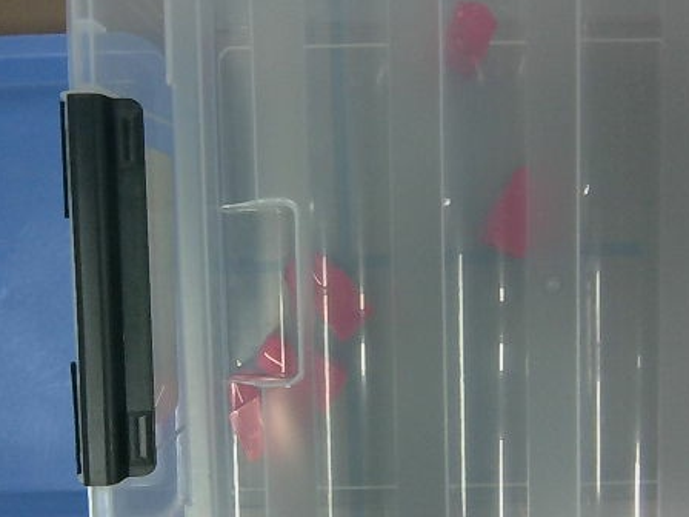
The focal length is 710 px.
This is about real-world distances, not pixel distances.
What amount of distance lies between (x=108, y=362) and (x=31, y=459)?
0.769ft

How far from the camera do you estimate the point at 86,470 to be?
0.316 meters

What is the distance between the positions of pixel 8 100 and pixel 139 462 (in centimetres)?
29.1

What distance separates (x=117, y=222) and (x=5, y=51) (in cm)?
21.8

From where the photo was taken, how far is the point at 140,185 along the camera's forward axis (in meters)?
0.329

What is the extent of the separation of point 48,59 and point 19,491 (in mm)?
302

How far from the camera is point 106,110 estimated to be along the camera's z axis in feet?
1.047

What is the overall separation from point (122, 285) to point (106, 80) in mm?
95

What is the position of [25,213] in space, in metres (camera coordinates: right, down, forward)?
(-0.222, -0.032, 0.489)

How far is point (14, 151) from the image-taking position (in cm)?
48.8

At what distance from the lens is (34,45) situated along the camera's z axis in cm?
46.5

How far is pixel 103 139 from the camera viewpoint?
0.317 m

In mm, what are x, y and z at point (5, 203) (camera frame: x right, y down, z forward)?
(-235, -38, 489)

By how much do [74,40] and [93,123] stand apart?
4.0 cm

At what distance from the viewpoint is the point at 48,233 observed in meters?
0.490

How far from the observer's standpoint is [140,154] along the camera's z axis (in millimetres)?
329

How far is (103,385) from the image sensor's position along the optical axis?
31.6 cm

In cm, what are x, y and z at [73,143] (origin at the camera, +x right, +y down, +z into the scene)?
(-12.0, -5.1, 31.4)
